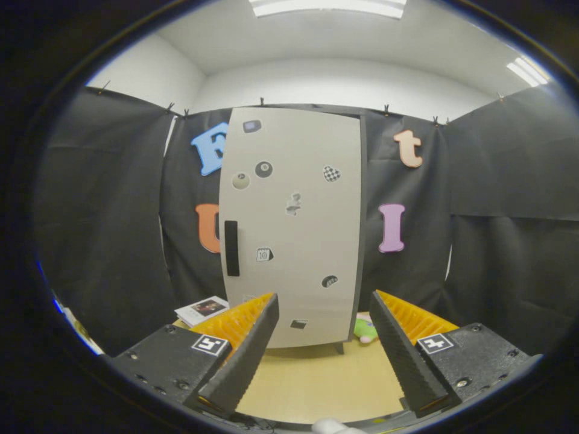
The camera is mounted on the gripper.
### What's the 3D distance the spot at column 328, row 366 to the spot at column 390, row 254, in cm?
around 74.1 cm

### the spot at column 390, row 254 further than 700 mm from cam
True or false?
true

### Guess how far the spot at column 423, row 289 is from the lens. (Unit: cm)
around 93.1 cm

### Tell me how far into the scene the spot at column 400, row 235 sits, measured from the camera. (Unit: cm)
around 94.9 cm

